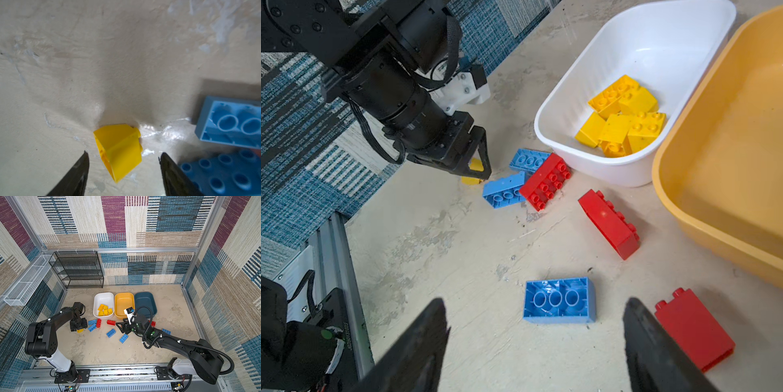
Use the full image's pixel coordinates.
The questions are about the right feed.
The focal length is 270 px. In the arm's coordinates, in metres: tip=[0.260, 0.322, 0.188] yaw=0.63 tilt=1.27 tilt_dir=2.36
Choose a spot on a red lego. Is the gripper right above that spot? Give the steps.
Red lego: pixel (694, 335)
Where the gripper would land: (638, 390)
Offset right in the image ≈ 0.049 m
Offset up in the image ≈ 0.023 m
Image right, in the arm's axes = (cos(yaw), sin(yaw)) = (cos(0.63), sin(0.63)) = (0.808, 0.589)
Image up, in the arm's axes = (-sin(yaw), cos(yaw)) = (-0.589, 0.808)
Move = offset right * image right + offset up * image up = 0.049 * (0.808, 0.589) + 0.023 * (-0.589, 0.808) = (0.026, 0.047) m
New position = tip + move = (0.260, 0.322) + (0.026, 0.047) = (0.286, 0.369) m
Length of the move = sqrt(0.026^2 + 0.047^2) = 0.054 m
Lined up (within 0.02 m)? 0.054 >= 0.02, so no
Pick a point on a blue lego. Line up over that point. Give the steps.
Blue lego: pixel (559, 301)
Where the gripper would land: (638, 390)
Offset right in the image ≈ -0.057 m
Offset up in the image ≈ 0.064 m
Image right, in the arm's axes = (cos(yaw), sin(yaw)) = (cos(0.63), sin(0.63)) = (0.808, 0.589)
Image up, in the arm's axes = (-sin(yaw), cos(yaw)) = (-0.589, 0.808)
Move = offset right * image right + offset up * image up = -0.057 * (0.808, 0.589) + 0.064 * (-0.589, 0.808) = (-0.084, 0.018) m
New position = tip + move = (0.260, 0.322) + (-0.084, 0.018) = (0.176, 0.340) m
Length of the move = sqrt((-0.084)^2 + 0.018^2) = 0.086 m
Lined up already (within 0.02 m)? 0.086 >= 0.02, so no
